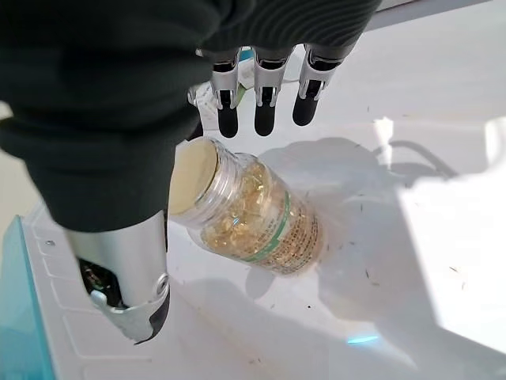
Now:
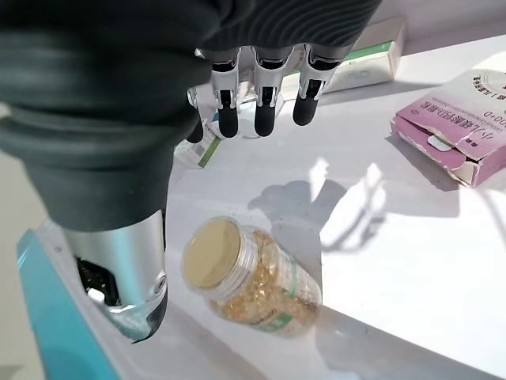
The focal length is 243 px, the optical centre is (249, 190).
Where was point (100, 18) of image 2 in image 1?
on the gripper
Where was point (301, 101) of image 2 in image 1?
on the gripper
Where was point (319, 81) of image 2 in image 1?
on the gripper
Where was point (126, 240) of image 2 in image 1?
on the gripper
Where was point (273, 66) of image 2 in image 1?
on the gripper
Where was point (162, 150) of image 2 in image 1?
on the gripper
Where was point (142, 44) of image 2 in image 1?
on the gripper
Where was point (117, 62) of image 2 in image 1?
on the gripper
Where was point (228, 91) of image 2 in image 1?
on the gripper
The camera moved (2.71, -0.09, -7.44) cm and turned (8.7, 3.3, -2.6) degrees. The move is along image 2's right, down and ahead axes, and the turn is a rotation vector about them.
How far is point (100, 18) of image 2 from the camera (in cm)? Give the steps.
Same point in image 1: it moves with the camera, so can't triangulate
Depth by eye ≈ 4.0 cm
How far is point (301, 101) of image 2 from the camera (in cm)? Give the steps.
Same point in image 1: it moves with the camera, so can't triangulate
Depth by eye ≈ 13.3 cm
